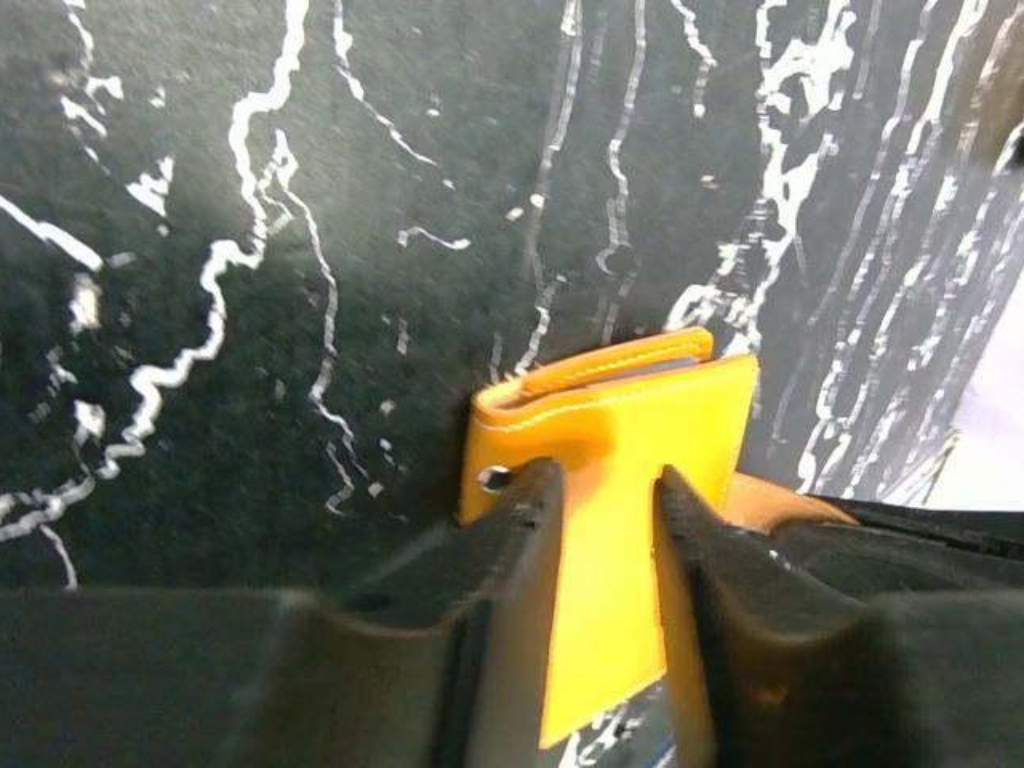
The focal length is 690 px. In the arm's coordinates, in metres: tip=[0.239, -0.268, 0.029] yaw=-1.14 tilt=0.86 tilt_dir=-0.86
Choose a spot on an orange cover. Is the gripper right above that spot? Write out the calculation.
Orange cover: at (618, 432)
Where the gripper would land: (595, 469)
Offset right in the image ≈ 0.007 m
Offset up in the image ≈ 0.006 m
Image right, in the arm's axes = (cos(yaw), sin(yaw)) = (cos(-1.14), sin(-1.14)) = (0.418, -0.909)
Image up, in the arm's axes = (-sin(yaw), cos(yaw)) = (0.909, 0.418)
Move = offset right × image right + offset up × image up = 0.007 × (0.418, -0.909) + 0.006 × (0.909, 0.418) = (0.008, -0.004) m
New position = tip + move = (0.239, -0.268) + (0.008, -0.004) = (0.247, -0.272) m
Length of the move = √(0.008² + (-0.004)²) = 0.009 m
Lined up (within 0.02 m)? 0.009 < 0.02, so yes
